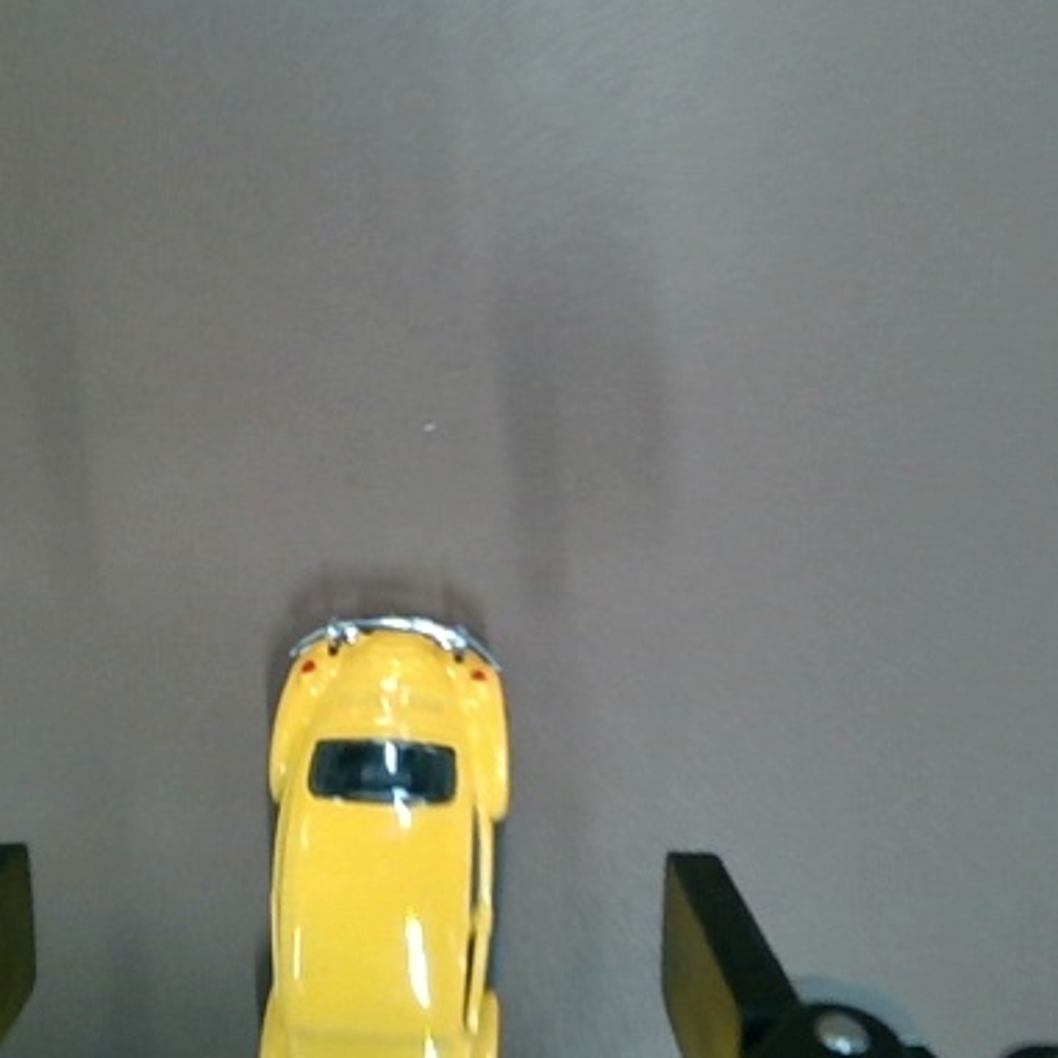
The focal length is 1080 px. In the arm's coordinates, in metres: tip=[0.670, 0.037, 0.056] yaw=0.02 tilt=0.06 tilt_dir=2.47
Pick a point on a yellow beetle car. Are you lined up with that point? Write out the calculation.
Yellow beetle car: pixel (387, 901)
Spot straight below the gripper: (370, 823)
Gap right in the picture ≈ 0.003 m
Gap up in the picture ≈ -0.013 m
Picture right, in the arm's axes = (cos(yaw), sin(yaw)) = (cos(0.02), sin(0.02)) = (1.000, 0.020)
Picture up, in the arm's axes = (-sin(yaw), cos(yaw)) = (-0.020, 1.000)
Move = gap right × picture right + gap up × picture up = 0.003 × (1.000, 0.020) + (-0.013) × (-0.020, 1.000) = (0.003, -0.013) m
New position = tip + move = (0.670, 0.037) + (0.003, -0.013) = (0.673, 0.024) m
Distance to move = √(0.003² + (-0.013)²) = 0.013 m
Lined up (within 0.02 m)? 0.013 < 0.02, so yes
